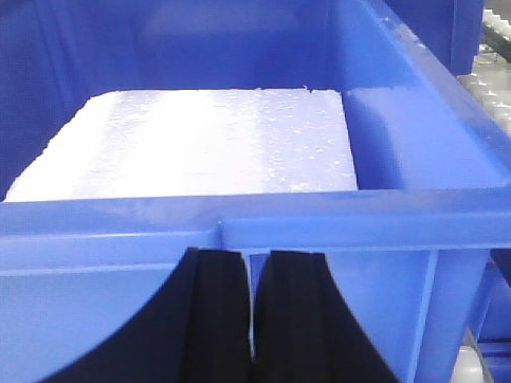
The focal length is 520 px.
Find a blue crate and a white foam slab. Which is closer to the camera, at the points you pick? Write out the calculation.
Blue crate: at (231, 228), depth ≈ 16.3 cm
White foam slab: at (199, 143), depth ≈ 41.5 cm
Compare the depths: 16.3 < 41.5
Closer: blue crate
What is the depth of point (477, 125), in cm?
21.6
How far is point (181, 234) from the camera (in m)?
0.159
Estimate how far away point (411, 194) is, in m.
0.176
